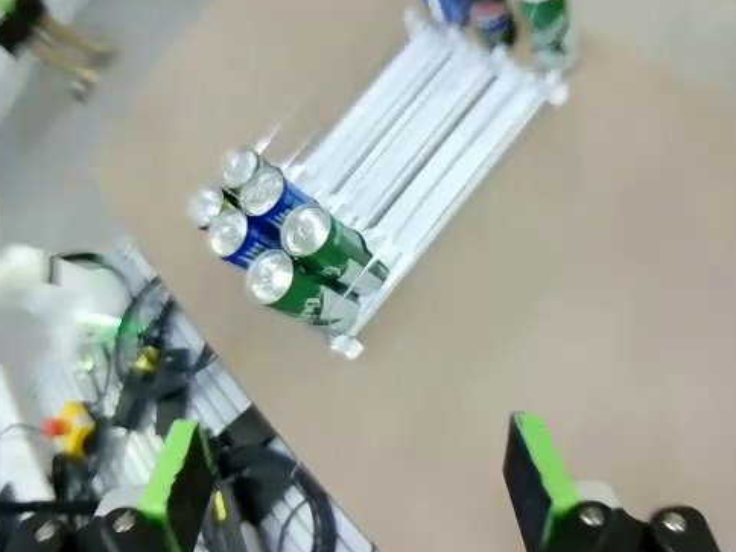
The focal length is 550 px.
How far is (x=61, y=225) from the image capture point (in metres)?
2.58

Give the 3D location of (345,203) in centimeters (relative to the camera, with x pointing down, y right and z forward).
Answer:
(-8.5, -2.6, 64.6)

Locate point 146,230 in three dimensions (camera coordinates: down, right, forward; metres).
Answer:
(-0.069, -0.344, 0.815)

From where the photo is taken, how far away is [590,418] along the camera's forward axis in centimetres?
46.5

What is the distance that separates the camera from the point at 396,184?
0.62 meters

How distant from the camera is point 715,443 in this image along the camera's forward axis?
0.41m

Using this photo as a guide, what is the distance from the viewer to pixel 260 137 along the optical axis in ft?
2.49

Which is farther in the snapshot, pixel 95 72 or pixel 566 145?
pixel 95 72

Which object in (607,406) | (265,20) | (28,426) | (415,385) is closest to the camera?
(607,406)

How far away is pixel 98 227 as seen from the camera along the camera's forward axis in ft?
7.88

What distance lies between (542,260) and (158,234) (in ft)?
1.83

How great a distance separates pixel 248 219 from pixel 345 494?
0.30 m

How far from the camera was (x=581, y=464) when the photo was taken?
1.497 feet

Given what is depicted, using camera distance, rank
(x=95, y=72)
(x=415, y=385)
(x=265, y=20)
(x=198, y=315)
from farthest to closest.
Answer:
(x=95, y=72)
(x=265, y=20)
(x=198, y=315)
(x=415, y=385)

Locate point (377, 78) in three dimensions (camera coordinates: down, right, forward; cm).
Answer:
(-25.8, 1.3, 69.2)

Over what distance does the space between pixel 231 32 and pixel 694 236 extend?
0.79m

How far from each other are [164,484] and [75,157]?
3.14 metres

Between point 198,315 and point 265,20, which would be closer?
point 198,315

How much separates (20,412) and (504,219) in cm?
116.5

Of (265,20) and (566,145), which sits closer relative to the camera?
(566,145)

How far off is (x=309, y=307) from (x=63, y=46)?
3.36 m

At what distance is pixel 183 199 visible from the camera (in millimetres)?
793

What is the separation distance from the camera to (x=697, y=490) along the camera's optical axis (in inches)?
15.75
